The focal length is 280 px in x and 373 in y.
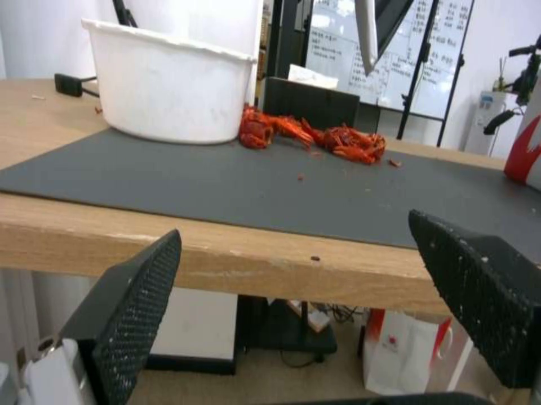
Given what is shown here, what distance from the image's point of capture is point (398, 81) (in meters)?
2.481

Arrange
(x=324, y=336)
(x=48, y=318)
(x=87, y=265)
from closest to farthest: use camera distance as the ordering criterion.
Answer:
(x=87, y=265), (x=48, y=318), (x=324, y=336)

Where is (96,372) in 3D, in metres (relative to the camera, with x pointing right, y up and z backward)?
(-0.040, -0.029, -0.063)

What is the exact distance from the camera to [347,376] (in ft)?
3.687

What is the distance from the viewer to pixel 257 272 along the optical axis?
0.171 m

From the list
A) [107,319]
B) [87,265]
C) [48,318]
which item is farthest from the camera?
[48,318]

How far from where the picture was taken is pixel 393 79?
2469mm

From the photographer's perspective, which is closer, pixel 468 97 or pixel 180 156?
pixel 180 156

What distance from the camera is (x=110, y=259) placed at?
16.0cm

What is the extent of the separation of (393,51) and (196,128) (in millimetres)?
2556

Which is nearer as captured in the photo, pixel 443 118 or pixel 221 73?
pixel 221 73

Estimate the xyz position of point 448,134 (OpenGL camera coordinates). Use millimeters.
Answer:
(1816, 534, -2761)

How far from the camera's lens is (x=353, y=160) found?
438mm

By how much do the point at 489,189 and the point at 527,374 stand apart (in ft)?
1.541

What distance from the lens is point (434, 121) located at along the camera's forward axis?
9.099 ft

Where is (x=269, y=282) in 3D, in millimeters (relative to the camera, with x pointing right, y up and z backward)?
(-1, -37, -173)

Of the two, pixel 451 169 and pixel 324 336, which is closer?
pixel 451 169

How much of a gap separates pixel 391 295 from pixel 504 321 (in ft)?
0.371

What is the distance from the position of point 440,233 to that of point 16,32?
990 millimetres

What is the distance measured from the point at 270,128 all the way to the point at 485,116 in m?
3.206

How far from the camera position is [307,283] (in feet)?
0.576

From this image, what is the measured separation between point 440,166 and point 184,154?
502 mm

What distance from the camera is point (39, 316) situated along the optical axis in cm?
90.4
